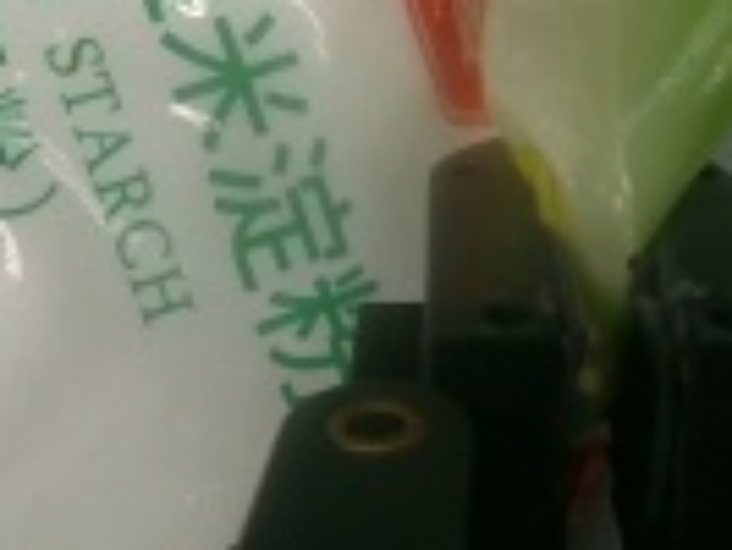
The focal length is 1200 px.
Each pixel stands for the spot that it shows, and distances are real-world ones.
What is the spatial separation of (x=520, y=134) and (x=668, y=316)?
0.022m

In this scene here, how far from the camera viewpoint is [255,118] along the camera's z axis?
4.16 inches

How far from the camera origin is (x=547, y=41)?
0.092 m

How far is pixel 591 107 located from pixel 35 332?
0.046m

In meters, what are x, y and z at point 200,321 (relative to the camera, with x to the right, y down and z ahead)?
(-0.012, 0.003, 0.092)

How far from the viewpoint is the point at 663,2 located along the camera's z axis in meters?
0.089

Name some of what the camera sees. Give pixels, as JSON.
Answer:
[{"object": "bag", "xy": [118, 79]}]

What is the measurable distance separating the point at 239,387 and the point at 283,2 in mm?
36

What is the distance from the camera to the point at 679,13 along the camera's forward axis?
0.089m

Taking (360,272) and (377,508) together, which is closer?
(377,508)

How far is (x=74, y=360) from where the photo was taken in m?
0.091

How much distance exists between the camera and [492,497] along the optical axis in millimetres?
79

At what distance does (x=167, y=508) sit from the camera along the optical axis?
91mm

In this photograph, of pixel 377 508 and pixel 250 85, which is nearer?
pixel 377 508

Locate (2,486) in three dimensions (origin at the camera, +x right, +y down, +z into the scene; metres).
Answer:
(-0.027, 0.015, 0.091)

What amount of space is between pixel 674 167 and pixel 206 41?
43 mm

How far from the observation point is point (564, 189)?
91 millimetres
